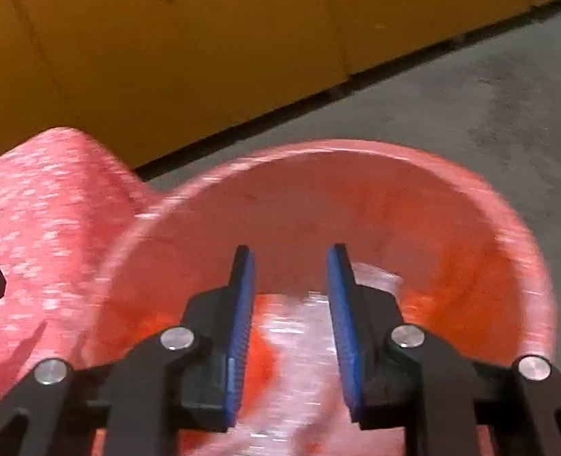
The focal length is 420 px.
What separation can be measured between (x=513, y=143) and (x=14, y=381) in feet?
3.514

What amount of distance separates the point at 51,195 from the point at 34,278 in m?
0.105

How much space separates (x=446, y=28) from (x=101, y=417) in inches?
54.75

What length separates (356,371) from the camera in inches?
3.09

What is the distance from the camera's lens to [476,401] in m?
0.069

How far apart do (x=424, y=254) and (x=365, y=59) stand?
0.995 m

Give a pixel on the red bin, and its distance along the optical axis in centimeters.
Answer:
(512, 257), 20.5 centimeters

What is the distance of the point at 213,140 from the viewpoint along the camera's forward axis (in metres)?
1.256

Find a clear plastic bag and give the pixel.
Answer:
(287,394)

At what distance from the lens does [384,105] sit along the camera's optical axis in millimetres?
1149

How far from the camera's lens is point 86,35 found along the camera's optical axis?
33.79 inches

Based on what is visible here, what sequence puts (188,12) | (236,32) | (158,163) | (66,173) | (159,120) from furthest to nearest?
(158,163), (159,120), (236,32), (188,12), (66,173)

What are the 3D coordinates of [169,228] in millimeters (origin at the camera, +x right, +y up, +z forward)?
(-83, -1, 308)

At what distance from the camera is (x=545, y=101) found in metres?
0.976

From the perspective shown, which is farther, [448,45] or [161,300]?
[448,45]

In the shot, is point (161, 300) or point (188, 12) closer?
point (161, 300)

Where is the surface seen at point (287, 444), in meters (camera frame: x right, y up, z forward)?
(0.004, -0.149, 0.258)

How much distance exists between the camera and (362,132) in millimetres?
1103

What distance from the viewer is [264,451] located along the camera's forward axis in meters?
0.255
